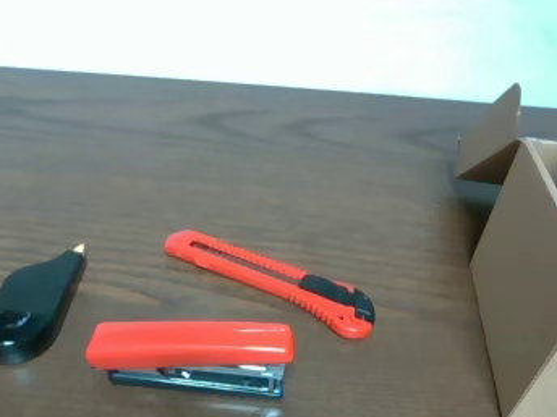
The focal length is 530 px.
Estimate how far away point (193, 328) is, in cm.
26.1
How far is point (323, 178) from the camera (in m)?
0.447
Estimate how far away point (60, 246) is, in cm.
35.7
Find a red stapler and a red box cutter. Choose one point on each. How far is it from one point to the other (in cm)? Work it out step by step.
Red stapler: pixel (196, 354), depth ≈ 25.6 cm
Red box cutter: pixel (332, 301), depth ≈ 31.9 cm
Gap in the image plane ≈ 7.8 cm
Depth gap = 31.9 − 25.6 = 6.3 cm
Distance = √(gap in the image plane² + depth gap²) = √(7.8² + 6.3²) = 10.0 cm
